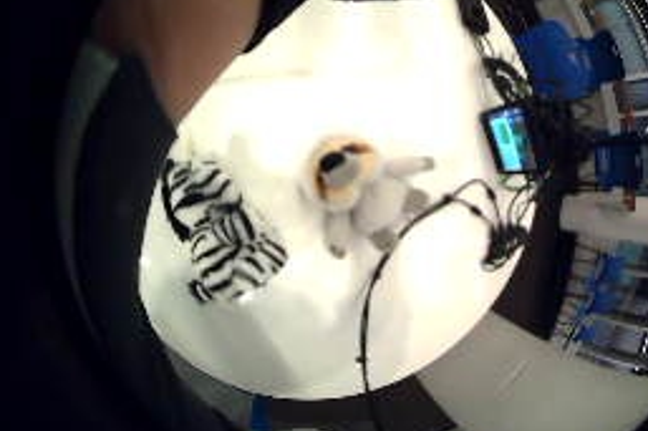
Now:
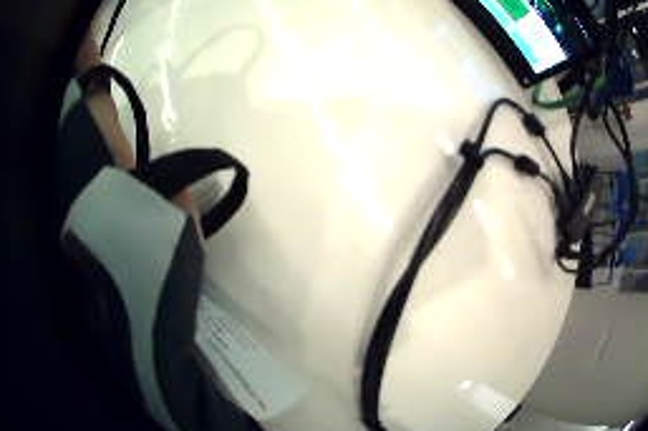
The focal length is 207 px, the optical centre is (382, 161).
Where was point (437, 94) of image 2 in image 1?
[446, 172]
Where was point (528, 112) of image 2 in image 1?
[490, 187]
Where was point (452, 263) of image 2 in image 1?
[428, 236]
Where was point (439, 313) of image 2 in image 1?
[417, 253]
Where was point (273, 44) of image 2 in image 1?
[396, 136]
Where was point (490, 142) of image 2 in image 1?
[460, 196]
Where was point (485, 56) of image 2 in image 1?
[481, 155]
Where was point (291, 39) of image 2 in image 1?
[402, 136]
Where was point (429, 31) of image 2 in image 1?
[457, 139]
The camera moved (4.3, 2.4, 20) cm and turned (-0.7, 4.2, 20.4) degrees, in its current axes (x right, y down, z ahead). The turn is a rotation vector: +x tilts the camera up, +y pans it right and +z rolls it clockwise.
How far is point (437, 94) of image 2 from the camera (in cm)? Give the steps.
Same point in image 1: (446, 172)
Lens distortion: small
With the camera's turn undone = (446, 172) rotated by (0.7, -4.2, -20.4) degrees = (429, 149)
Parallax in y = 149 - 94 = 55 px
Pixels from centre = 149 - 161 = -12 px
Depth = (focal length * move down - pixels from centre * move ahead) / parallax = (207 * 2.4 - (-12) * 20) / 55 = (496.8 - (-240)) / 55 = 736.8 / 55 = 13.4 cm
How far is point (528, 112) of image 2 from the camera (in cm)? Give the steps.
Same point in image 1: (490, 187)
Lens distortion: too large to triangulate
Estimated depth ≈ 16.7 cm
